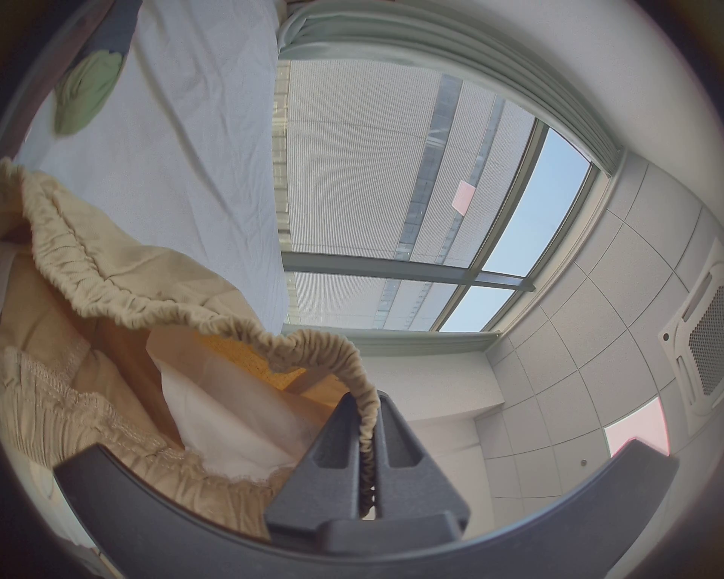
In camera coordinates, the spot at 391,239 has a depth of 1.44 m.
The depth of the spot at 486,239 is 1.46 m.
Measured from the camera, the spot at 442,392 is 2.02 m away.
The spot at 350,265 lies at roughly 1.49 m from the camera.
Measured from the camera, the spot at 488,256 sits behind the spot at 351,190 by 0.37 m.
From the viewpoint of this photo, the spot at 265,269 is 1.00 m away.
